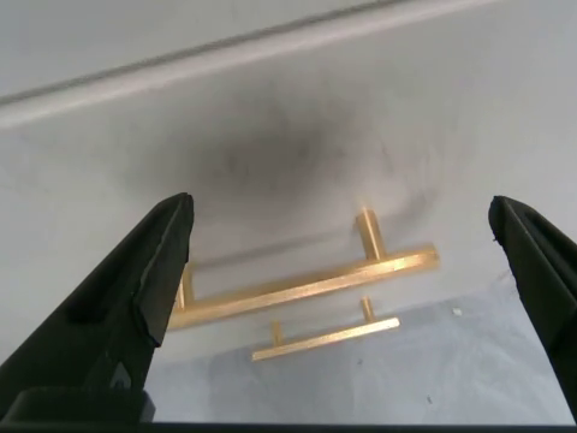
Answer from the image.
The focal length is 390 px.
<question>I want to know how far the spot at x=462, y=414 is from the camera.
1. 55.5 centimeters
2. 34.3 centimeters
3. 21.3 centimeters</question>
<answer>1. 55.5 centimeters</answer>
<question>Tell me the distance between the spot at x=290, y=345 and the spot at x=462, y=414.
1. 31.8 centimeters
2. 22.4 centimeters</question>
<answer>1. 31.8 centimeters</answer>
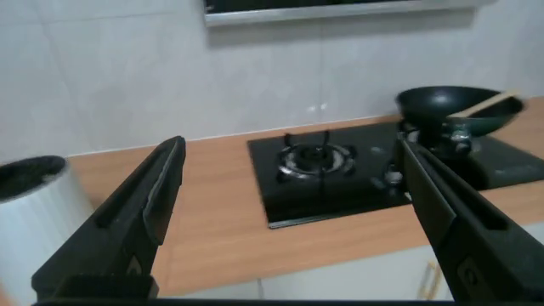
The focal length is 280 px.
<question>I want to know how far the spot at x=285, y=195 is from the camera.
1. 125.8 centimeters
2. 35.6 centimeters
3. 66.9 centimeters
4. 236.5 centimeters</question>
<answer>3. 66.9 centimeters</answer>
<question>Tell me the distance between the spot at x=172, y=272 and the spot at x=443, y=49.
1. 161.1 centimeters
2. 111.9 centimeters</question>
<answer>2. 111.9 centimeters</answer>
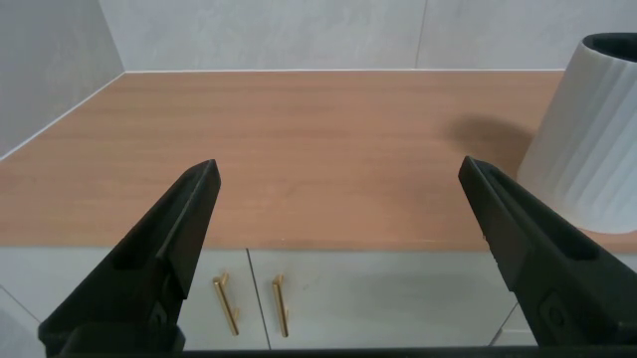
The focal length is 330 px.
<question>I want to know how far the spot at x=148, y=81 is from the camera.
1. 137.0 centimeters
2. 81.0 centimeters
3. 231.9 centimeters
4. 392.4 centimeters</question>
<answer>2. 81.0 centimeters</answer>
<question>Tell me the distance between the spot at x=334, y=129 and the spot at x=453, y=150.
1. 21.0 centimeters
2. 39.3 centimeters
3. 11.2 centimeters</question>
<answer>1. 21.0 centimeters</answer>
